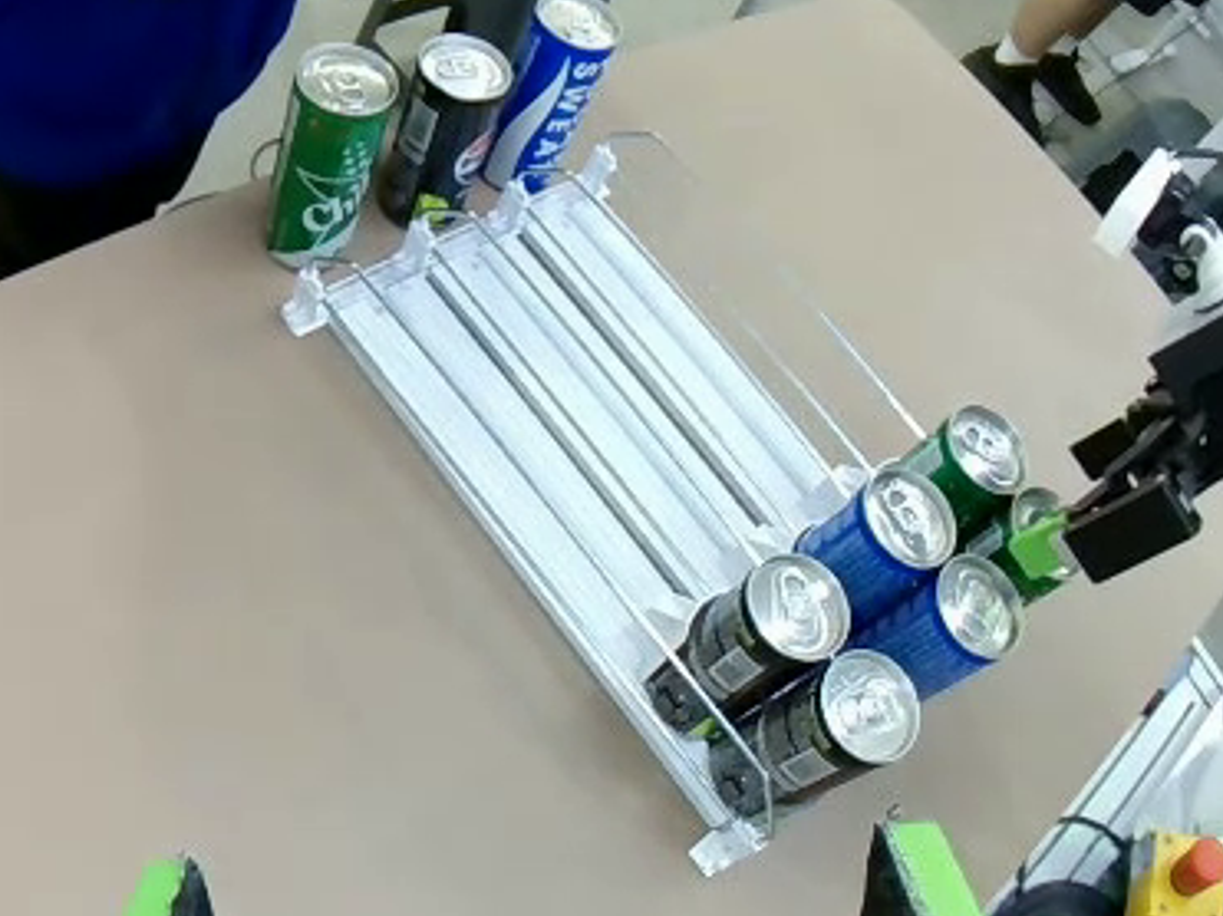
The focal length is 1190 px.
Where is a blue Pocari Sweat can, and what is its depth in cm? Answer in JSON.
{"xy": [954, 624], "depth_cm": 50.9}
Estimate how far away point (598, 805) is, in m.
0.583
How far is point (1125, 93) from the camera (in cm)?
255.9
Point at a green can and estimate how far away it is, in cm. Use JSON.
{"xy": [344, 87], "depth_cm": 56.2}
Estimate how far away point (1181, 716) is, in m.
0.908
